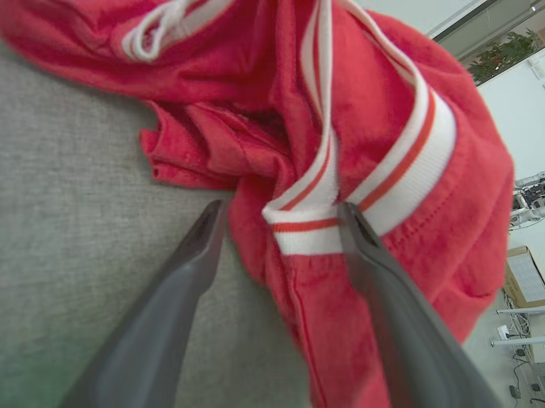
- In this picture, how far from the camera is point (269, 50)?
A) 3 in
B) 6 in
C) 4 in
- C)
- depth of point (376, 111)
Report lengths in inches. Roughly is fine.
- 4 in
- Work out how far point (78, 17) is from the camera's viewpoint.
A) 2 in
B) 3 in
- B)
